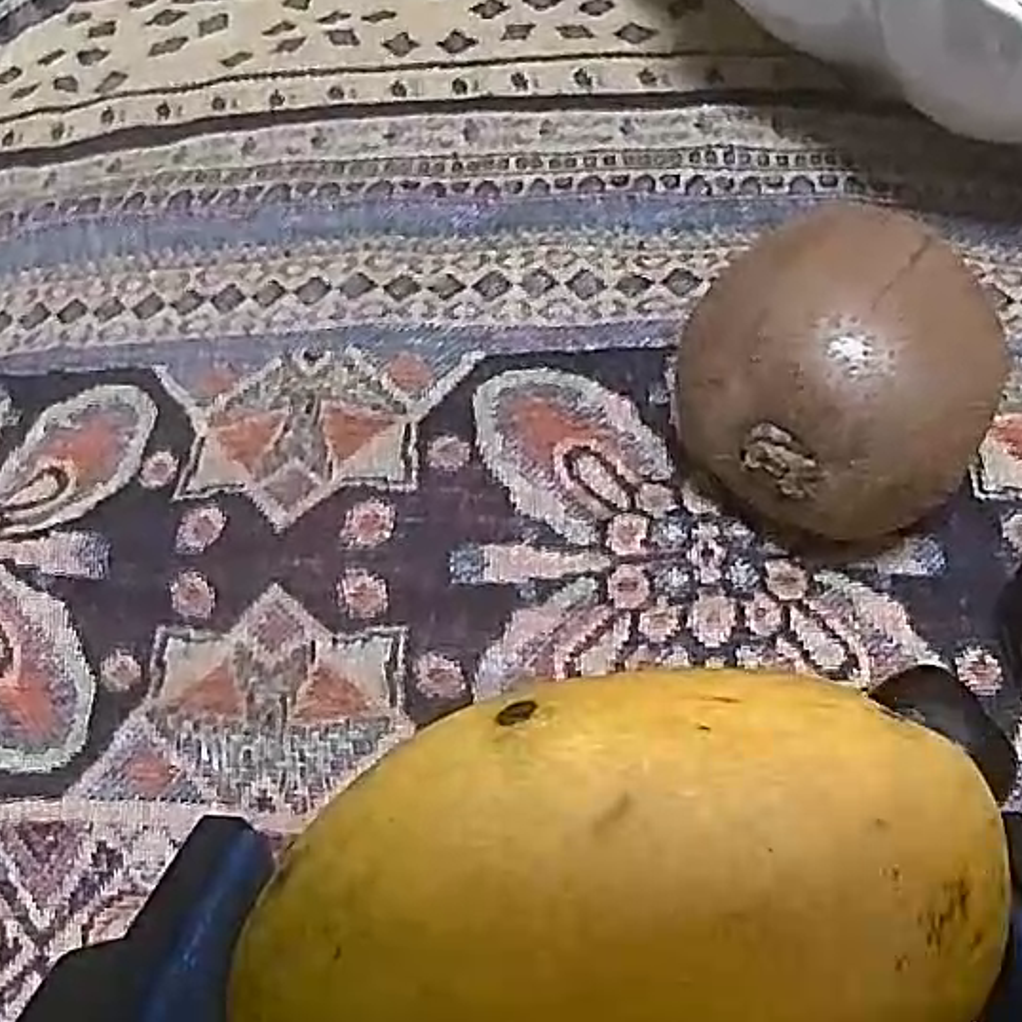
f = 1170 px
(1) If a scanner swept across the photo starting from its left edge, which would it reach first, the smooth oval yellow mango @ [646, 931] or the kiwi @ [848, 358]?
Solution: The smooth oval yellow mango
(2) If this scene were split into depth-ordered layers for compositing, would the layer for the smooth oval yellow mango sit above the layer for the kiwi?
Solution: Yes
(3) Should I advise someone starting from the smooth oval yellow mango to search to the right in the image for the kiwi?
Solution: Yes
(4) Suppose a toy car drives from the patterned cloth @ [225, 331] straight to the photo's left side. Does it have to cross the middle of the photo?
Solution: No
(5) Would the kiwi need a longer hook than the smooth oval yellow mango to pull it in to the camera?
Solution: Yes
